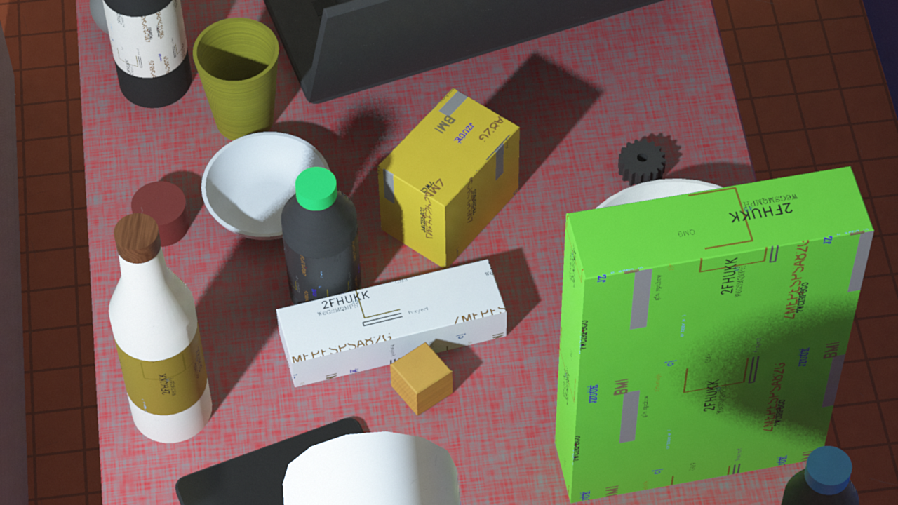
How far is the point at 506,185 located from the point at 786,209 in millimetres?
385

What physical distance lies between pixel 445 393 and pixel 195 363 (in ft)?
0.641

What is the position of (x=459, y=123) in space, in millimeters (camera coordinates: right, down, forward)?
(8, -99, 1866)

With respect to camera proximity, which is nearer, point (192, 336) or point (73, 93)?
point (192, 336)

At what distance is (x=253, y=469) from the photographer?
70.19 inches

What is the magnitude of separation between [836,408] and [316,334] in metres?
0.952

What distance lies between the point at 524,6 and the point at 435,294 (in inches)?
9.94

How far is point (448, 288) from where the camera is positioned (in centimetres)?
183.9

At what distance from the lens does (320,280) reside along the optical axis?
5.982ft

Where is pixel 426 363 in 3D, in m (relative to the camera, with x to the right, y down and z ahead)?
(-0.017, 0.083, 1.804)

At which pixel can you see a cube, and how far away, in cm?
(421, 378), 179.7 cm

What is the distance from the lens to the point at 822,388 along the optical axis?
170.7 centimetres

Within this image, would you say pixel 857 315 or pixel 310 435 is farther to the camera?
pixel 857 315

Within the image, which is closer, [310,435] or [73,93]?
[310,435]

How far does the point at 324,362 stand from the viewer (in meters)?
1.814

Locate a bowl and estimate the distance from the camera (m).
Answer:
(256, 182), 1.937 m

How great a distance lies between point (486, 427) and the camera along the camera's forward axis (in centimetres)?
181.0

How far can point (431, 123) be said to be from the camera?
73.46 inches

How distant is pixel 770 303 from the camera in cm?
159.9
